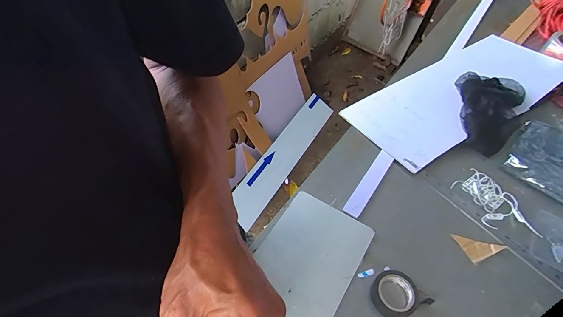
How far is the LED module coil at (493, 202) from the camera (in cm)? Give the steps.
Endpoints: (474, 168), (539, 236)
Physical span ~ 15.8 cm
Span in pixels = sqrt((539 - 474)**2 + (236 - 168)**2) = 94 px
Focal length ~ 310 px
Distance = focal length * physical span / span in pixels = 310 * 15.8 / 94 = 52.1 cm
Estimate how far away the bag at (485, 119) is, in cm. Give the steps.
Endpoints: (489, 77), (489, 157)
Physical span ~ 16.4 cm
Span in pixels = 157 - 77 = 80 px
Distance = focal length * physical span / span in pixels = 310 * 16.4 / 80 = 63.5 cm
